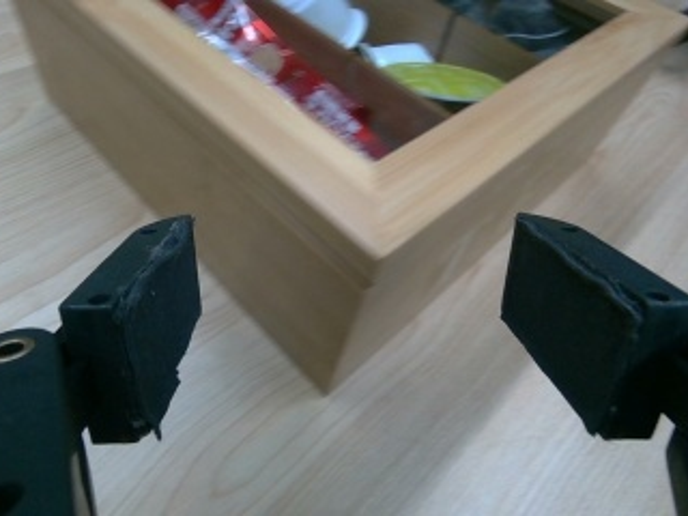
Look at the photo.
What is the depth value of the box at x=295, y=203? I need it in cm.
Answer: Depth: 12.5 cm.
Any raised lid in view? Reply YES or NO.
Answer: NO
